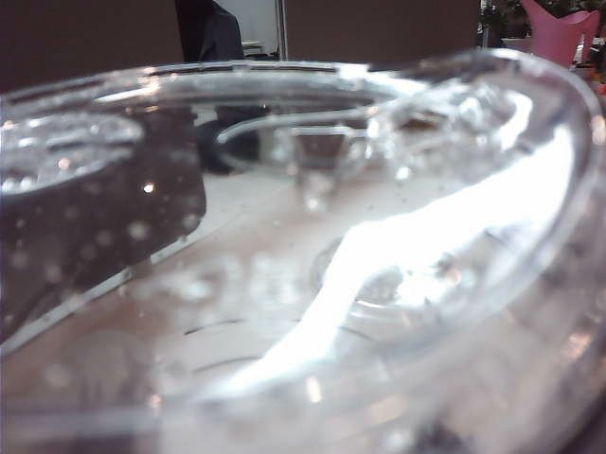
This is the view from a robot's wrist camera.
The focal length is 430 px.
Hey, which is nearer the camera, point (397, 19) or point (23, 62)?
point (23, 62)
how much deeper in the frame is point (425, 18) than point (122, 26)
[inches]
21.0 inches
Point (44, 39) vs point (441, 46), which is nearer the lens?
point (44, 39)
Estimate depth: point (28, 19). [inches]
12.9 inches
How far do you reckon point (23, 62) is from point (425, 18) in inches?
31.8 inches
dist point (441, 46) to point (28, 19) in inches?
35.3 inches
